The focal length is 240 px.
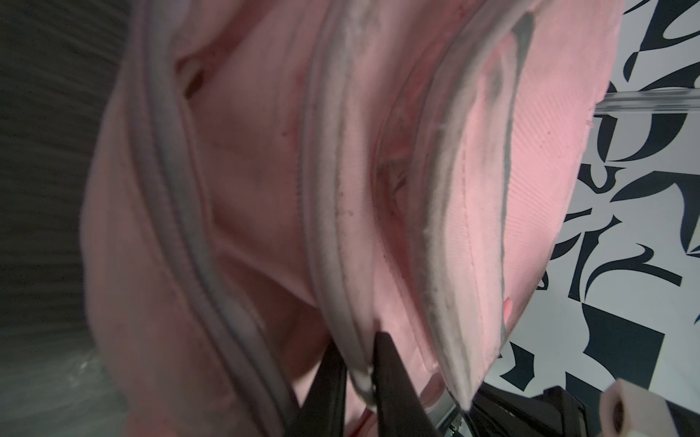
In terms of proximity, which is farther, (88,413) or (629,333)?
(629,333)

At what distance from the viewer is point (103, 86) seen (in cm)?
7.0

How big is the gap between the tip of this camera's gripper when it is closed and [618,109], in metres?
0.890

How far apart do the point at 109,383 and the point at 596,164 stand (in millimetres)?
904

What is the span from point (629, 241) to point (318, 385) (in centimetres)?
82.0

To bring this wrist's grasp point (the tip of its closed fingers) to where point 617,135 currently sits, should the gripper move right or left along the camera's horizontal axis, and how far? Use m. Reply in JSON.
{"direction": "right", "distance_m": 0.654}

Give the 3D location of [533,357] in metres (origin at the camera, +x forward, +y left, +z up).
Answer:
(0.645, -0.463, -0.364)

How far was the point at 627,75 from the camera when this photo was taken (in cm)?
55.0

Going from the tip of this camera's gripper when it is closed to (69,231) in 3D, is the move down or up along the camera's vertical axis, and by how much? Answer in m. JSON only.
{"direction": "up", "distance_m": 0.045}

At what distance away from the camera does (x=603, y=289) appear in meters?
0.584

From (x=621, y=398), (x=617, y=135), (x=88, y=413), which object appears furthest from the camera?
(x=617, y=135)

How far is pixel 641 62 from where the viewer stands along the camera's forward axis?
1.684 ft

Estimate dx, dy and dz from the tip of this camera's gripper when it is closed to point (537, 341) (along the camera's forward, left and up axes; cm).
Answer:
(55.1, -47.5, -27.3)

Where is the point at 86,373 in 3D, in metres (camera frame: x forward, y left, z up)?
(0.082, 0.091, -0.051)

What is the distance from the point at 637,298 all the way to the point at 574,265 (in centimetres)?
11.9

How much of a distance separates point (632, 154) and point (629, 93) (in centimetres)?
13.9

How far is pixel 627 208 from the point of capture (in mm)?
582

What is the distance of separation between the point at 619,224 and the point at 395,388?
0.808 meters

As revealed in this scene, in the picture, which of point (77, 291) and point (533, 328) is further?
point (533, 328)

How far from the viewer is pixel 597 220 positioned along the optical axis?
2.010 feet

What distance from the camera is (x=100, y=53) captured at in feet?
0.225

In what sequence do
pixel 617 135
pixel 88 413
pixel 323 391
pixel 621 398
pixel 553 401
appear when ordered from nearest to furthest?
1. pixel 323 391
2. pixel 88 413
3. pixel 621 398
4. pixel 553 401
5. pixel 617 135

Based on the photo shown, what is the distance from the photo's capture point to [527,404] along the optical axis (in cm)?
19.6

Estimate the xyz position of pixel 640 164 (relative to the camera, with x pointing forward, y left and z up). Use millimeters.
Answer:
(581, -673, 100)

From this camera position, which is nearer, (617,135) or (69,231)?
(69,231)

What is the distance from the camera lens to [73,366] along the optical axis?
8.0 centimetres
